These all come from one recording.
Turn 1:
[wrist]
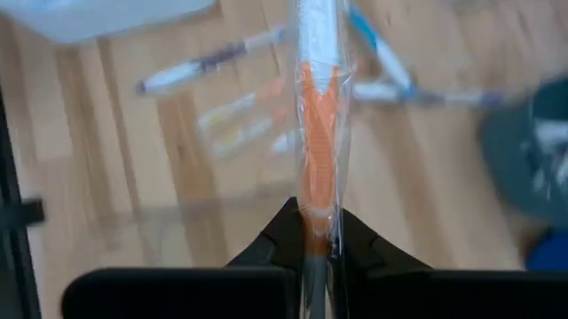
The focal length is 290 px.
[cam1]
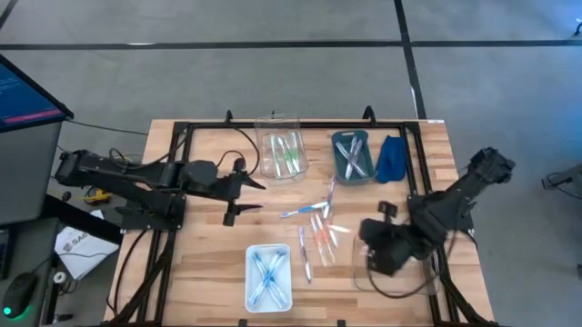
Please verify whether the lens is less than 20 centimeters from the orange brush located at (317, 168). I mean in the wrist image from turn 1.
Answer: yes
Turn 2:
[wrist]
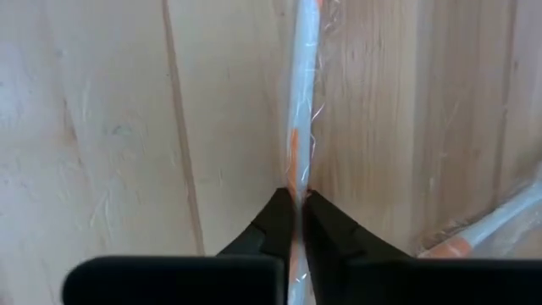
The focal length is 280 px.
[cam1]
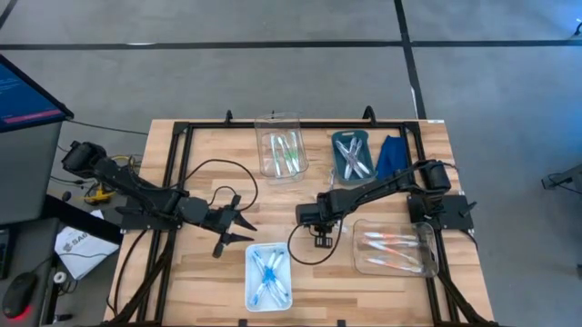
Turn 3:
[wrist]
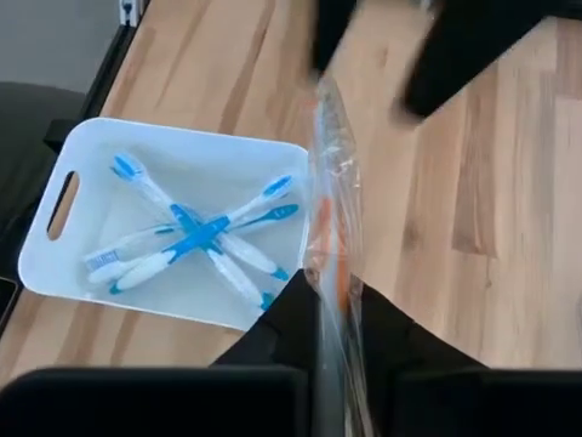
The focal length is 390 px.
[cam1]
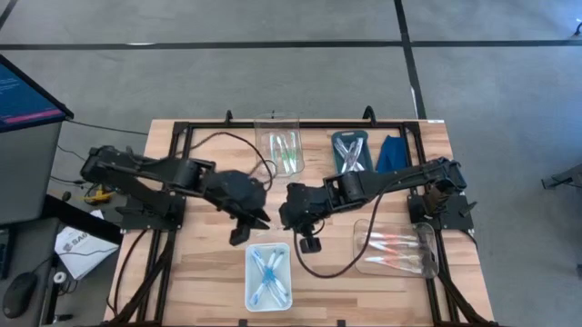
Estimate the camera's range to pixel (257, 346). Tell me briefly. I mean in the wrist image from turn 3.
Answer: 6.4 centimeters or so.
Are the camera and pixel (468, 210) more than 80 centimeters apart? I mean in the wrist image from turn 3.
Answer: no
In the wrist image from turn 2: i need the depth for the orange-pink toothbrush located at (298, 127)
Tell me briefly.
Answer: Approximately 10.3 centimeters.
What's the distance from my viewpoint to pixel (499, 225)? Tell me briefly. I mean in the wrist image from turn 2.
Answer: Roughly 11.0 centimeters from the viewpoint.
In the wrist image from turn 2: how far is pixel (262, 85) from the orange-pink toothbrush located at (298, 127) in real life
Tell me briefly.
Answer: 2.1 centimeters or so.
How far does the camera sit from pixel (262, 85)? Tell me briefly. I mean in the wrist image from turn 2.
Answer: Approximately 10.0 centimeters.
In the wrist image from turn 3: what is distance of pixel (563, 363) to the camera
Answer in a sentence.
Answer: It's 31.6 centimeters away.
